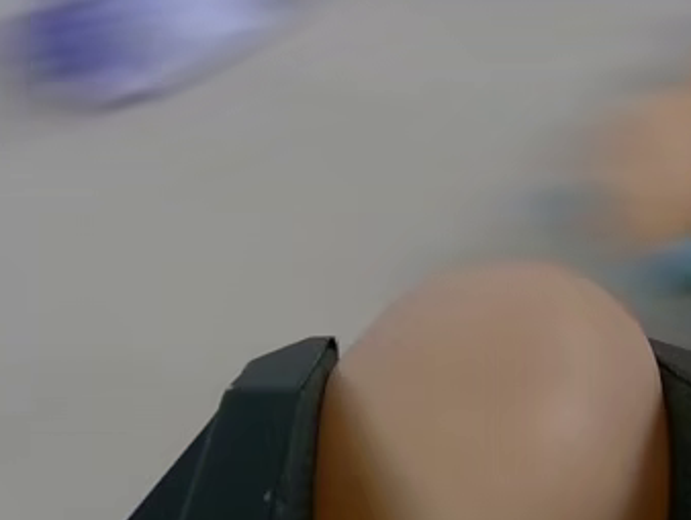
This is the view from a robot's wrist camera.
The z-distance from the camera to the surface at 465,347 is 8.4 centimeters.
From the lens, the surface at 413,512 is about 7.4 centimeters away.
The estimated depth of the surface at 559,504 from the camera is 7.2 centimeters.
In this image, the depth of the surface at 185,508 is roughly 6.7 centimeters.
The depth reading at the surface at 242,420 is 7.5 centimeters.
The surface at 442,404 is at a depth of 7.9 centimeters.
